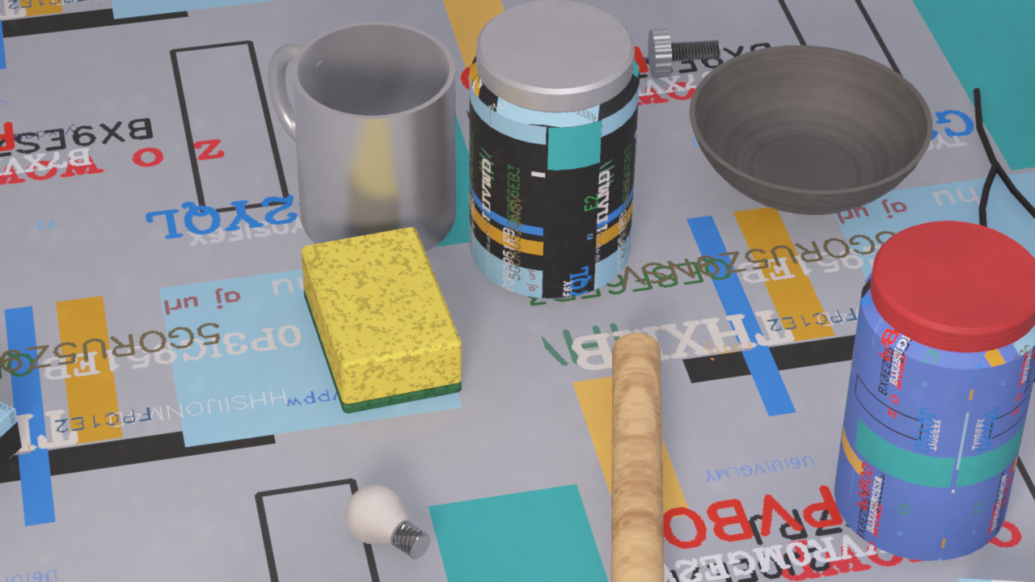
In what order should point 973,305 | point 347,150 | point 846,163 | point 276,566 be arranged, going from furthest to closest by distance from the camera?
1. point 846,163
2. point 347,150
3. point 276,566
4. point 973,305

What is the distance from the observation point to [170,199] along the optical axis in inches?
54.54

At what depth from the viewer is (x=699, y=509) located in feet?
3.98

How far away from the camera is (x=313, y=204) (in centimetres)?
133.9

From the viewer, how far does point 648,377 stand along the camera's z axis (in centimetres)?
124.7

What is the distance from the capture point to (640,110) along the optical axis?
1452 millimetres

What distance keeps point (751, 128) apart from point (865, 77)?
0.07 m

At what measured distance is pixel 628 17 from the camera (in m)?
1.52

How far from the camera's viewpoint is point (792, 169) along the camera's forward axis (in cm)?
140.6

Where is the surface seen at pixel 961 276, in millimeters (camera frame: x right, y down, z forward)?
(200, -7, 1113)

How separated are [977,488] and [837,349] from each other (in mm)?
166

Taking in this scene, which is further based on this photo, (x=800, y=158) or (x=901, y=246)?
(x=800, y=158)

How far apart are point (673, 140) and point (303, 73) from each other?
23.1 cm

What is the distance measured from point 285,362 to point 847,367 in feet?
0.96

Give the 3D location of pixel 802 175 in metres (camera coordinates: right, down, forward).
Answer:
(0.162, -0.065, 1.401)

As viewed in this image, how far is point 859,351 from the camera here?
1137 millimetres

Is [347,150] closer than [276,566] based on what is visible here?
No
